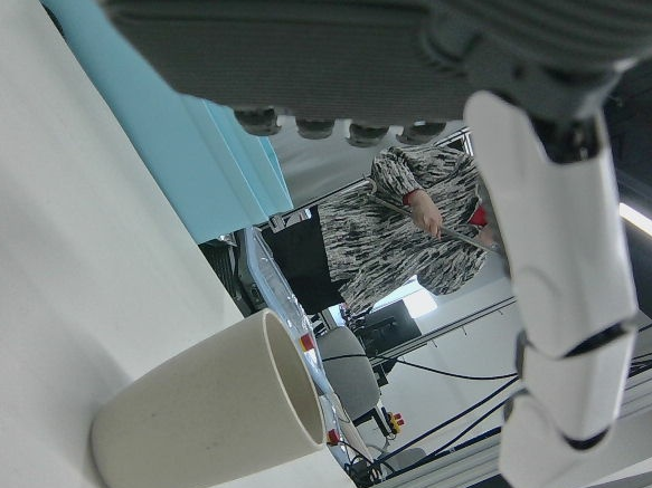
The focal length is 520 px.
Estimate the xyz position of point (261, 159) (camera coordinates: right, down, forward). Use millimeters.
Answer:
(-71, -92, 561)

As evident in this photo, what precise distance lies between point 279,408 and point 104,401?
0.116m

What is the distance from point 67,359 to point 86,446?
1.82 inches

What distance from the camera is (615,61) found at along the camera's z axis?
0.063 m

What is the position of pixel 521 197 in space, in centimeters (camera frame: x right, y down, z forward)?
(2.9, -0.7, 7.7)

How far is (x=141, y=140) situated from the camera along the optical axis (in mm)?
531

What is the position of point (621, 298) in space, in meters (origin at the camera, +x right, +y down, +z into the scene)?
(0.045, 0.008, 0.080)

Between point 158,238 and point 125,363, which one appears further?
point 158,238

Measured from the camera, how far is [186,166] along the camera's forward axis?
550mm

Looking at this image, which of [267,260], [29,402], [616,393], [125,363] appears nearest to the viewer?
[616,393]

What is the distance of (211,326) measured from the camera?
0.518m

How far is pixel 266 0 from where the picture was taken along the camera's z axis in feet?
0.233

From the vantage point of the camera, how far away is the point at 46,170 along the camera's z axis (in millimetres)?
337

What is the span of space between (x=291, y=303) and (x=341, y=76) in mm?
934

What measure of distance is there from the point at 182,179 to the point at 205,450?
0.373m

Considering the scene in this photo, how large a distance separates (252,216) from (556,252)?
525mm

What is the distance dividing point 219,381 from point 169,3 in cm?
19.6

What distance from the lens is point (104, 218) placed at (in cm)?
39.0

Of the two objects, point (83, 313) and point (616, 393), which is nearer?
point (616, 393)

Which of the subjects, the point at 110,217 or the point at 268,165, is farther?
the point at 268,165

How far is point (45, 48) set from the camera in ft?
1.374

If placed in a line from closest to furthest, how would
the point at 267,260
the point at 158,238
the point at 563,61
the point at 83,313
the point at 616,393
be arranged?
the point at 563,61, the point at 616,393, the point at 83,313, the point at 158,238, the point at 267,260

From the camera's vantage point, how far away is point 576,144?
7.2cm
